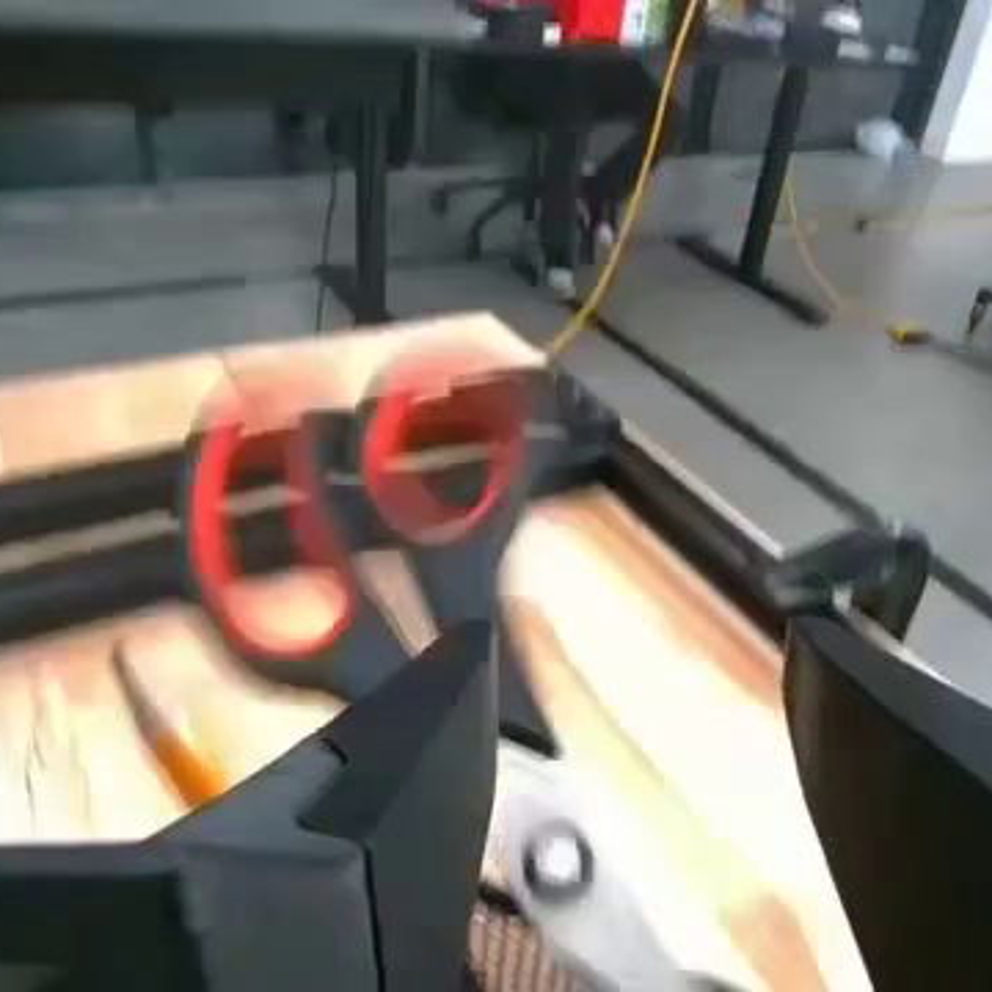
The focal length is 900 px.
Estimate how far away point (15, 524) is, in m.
0.323
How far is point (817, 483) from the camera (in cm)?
202.3
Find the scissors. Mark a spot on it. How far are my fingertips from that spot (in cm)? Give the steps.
Where the fingertips would meet: pixel (656, 654), depth ≈ 10.9 cm
Scissors: pixel (447, 398), depth ≈ 41.9 cm
Forward = object depth - fingertip depth = 41.9 - 10.9 = 31.0 cm
Right of the fingertips ≈ -6.7 cm
Down from the fingertips ≈ -6.7 cm
Straight-line distance = √(forward² + right² + down²) = √(31.0² + (-6.7)² + (-6.7)²) = 32.4 cm
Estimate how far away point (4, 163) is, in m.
2.730
